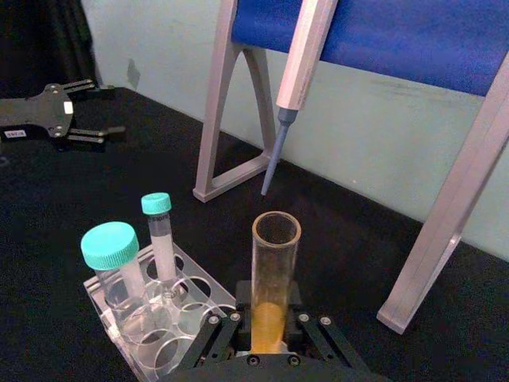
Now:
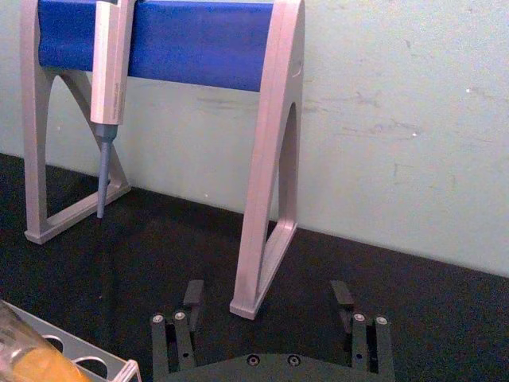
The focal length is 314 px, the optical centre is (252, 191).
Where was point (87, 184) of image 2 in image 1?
[241, 149]
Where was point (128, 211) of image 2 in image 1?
[277, 183]
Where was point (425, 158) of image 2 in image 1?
out of view
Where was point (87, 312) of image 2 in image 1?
[242, 277]
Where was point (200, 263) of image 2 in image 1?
[345, 256]
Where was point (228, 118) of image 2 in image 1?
[403, 106]
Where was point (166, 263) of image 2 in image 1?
[312, 246]
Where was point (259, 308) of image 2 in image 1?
[408, 324]
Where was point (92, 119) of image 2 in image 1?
[277, 103]
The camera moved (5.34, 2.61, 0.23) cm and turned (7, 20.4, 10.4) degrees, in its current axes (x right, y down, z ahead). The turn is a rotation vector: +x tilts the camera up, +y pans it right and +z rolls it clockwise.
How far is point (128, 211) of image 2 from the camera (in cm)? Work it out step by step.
In image 1: (277, 183)
Lens distortion: small
Corrected for the turn = (277, 183) rotated by (-7, -20.4, -10.4) degrees = (165, 228)
Parallax in x = 165 - 128 = 37 px
Pixels from centre = 165 - 252 = -87 px
Depth = (focal length × move right - pixels from centre × move ahead) / parallax = (314 × 5.34 - (-87) × 0.23) / 37 = (1676.76 - (-20.01)) / 37 = 1696.77 / 37 = 45.9 cm
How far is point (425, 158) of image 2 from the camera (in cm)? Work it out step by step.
In image 1: out of view, so can't triangulate
Depth ≈ 35.1 cm
